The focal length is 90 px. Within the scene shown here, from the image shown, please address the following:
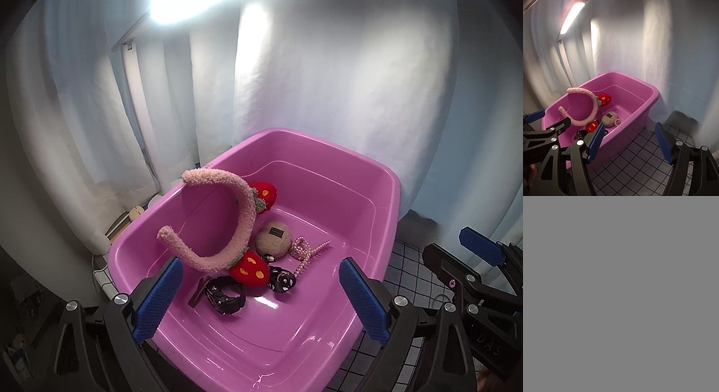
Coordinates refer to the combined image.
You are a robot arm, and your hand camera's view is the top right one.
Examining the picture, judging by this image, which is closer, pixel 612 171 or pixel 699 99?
pixel 699 99

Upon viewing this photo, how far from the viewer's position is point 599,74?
0.363 meters

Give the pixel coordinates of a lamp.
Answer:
(572, 16)

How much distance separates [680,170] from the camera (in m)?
0.037

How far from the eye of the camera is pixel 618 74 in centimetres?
35.0

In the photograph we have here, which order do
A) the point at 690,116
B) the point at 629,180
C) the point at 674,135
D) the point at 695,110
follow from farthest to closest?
1. the point at 674,135
2. the point at 690,116
3. the point at 695,110
4. the point at 629,180

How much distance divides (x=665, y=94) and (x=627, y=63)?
0.632ft

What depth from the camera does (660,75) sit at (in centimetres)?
20.8

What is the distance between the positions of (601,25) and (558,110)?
31.8 centimetres

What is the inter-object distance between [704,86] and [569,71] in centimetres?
57.7

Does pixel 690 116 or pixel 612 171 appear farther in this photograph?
pixel 690 116

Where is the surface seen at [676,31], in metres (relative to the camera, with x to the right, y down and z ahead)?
(0.101, -0.130, 0.119)

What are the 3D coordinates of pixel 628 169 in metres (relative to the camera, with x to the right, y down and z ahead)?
(0.020, 0.244, 0.249)

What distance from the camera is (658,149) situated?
28.7 cm

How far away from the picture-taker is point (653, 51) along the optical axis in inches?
7.59

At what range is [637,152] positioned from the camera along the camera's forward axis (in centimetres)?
29.5

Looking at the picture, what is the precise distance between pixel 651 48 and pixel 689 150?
0.717 ft

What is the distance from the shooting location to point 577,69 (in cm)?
46.6
